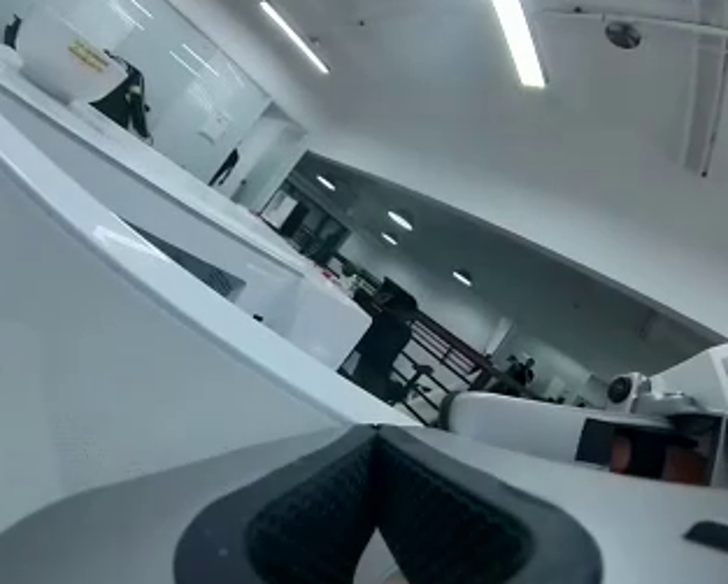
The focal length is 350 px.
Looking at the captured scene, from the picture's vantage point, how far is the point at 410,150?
171.21 inches

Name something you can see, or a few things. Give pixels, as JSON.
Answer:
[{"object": "door", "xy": [29, 322]}]

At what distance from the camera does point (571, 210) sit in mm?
3073

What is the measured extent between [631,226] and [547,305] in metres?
2.106

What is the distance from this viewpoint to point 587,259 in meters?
2.911

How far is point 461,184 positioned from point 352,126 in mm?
2245

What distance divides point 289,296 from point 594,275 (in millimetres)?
3406

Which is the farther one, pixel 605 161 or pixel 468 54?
pixel 468 54

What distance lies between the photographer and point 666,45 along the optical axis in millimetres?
1730

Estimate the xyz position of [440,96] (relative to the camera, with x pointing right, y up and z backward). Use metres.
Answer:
(1.020, 2.595, -4.169)

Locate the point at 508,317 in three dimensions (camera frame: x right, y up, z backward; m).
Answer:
(2.068, -0.393, -4.830)

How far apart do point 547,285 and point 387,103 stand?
11.721 feet

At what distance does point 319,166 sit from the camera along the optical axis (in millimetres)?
5389

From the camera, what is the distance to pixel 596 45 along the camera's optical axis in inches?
85.61

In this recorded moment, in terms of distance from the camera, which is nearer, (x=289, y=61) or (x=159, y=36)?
(x=159, y=36)

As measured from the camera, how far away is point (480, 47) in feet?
10.293

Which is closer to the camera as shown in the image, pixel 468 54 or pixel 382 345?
pixel 382 345

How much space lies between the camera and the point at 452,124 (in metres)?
4.030
